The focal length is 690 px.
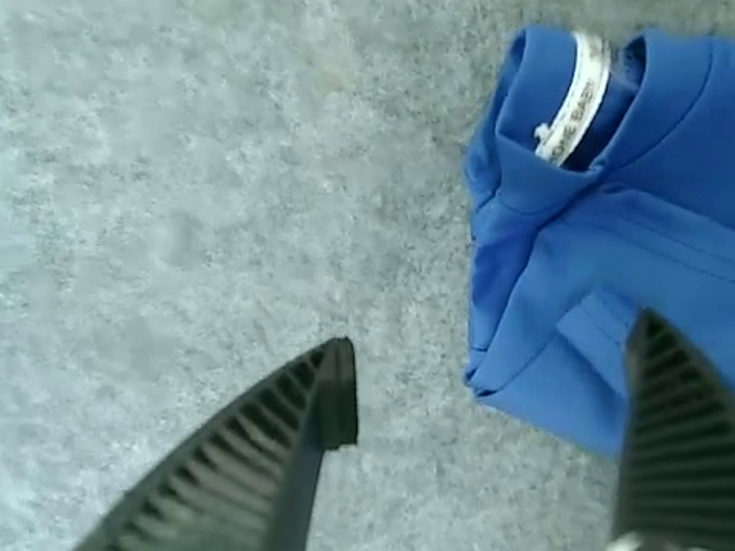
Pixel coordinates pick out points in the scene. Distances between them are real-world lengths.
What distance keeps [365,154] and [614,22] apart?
0.088 metres

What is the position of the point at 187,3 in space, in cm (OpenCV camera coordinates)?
(-5.7, -8.7, 22.1)

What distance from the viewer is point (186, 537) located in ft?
0.285

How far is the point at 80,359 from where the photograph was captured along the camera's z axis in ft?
0.815

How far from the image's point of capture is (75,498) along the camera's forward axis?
259 mm

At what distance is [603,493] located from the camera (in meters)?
0.241

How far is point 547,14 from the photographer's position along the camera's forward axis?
0.212 meters

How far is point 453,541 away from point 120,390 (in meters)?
0.128

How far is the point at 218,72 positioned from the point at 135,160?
41 millimetres

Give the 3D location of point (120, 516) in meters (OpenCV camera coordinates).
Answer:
(-0.031, 0.030, 0.090)

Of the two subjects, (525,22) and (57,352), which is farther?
(57,352)

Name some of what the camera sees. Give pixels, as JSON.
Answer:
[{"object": "collar label", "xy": [574, 98]}]

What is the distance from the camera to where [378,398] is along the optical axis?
24.2 centimetres

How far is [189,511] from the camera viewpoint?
91mm

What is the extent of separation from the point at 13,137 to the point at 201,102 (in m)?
0.065

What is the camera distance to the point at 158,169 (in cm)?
23.3
